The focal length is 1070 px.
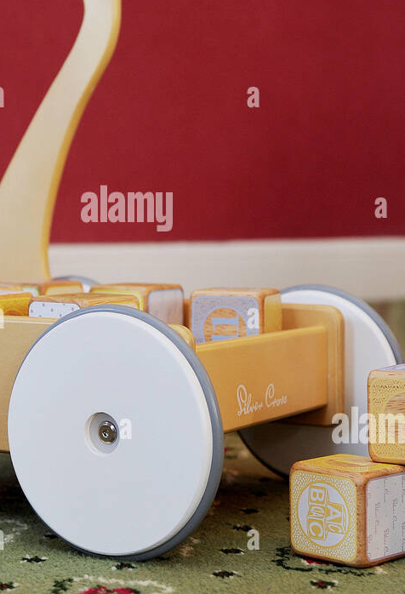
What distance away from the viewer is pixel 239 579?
0.93 metres

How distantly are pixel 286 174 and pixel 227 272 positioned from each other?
0.33m

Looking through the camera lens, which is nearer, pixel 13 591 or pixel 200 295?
pixel 13 591

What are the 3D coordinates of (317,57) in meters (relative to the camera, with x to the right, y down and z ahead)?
(0.32, -0.67, 3.00)

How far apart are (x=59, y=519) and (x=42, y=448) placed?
66 mm

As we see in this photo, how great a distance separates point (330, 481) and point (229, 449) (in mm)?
518

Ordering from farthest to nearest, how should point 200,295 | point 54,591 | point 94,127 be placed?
point 94,127 → point 200,295 → point 54,591

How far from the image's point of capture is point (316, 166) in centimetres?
304

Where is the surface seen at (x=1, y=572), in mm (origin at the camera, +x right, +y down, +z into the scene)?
(-176, 241, 938)

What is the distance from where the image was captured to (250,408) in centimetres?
105

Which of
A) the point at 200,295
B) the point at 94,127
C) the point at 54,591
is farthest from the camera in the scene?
the point at 94,127

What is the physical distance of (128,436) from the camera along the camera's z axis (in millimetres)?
930

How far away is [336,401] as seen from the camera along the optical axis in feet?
3.91

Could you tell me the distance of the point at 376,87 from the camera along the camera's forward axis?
310cm

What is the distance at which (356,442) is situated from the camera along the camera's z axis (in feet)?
3.92

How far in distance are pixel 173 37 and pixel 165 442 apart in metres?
2.06

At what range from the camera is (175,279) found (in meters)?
2.88

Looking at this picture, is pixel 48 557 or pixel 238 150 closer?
pixel 48 557

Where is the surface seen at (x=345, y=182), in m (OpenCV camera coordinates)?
(0.41, -0.33, 3.09)

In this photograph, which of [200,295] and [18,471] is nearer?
[18,471]

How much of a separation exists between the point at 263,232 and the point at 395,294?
461 millimetres

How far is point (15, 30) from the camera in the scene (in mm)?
2639

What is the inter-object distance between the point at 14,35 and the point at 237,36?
0.63 m
